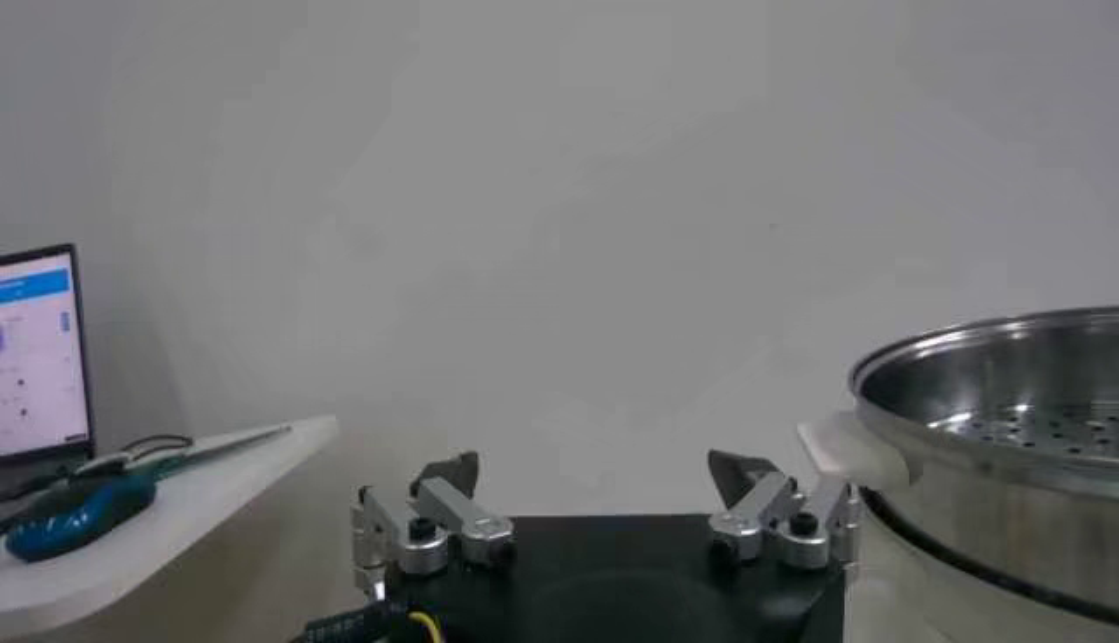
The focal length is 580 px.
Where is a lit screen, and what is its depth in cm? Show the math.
Location: (39, 350)
Edge pixels: (44, 259), (44, 448)
Span in the image = 448 − 259 = 189 px
Real span ≈ 21.1 cm
Distance from the camera = focal length × real span ÷ span in the image = 580 × 21.1 ÷ 189 = 64.8 cm
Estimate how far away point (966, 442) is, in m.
0.267
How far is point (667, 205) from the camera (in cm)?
63.0
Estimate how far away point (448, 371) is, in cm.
68.2
